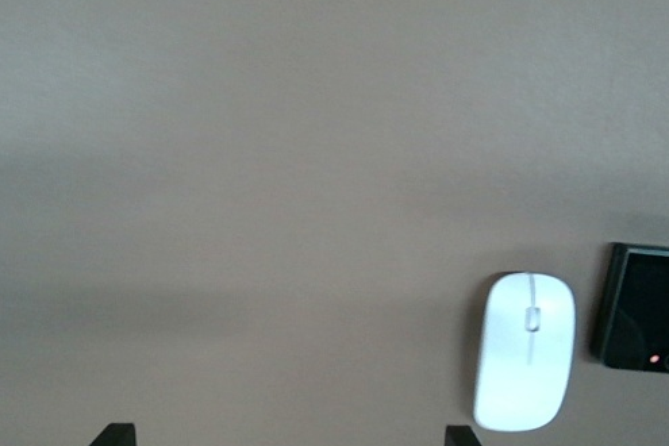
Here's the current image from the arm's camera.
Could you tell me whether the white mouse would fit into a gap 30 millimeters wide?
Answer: No
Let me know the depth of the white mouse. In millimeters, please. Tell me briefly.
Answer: It's about 332 millimeters away.
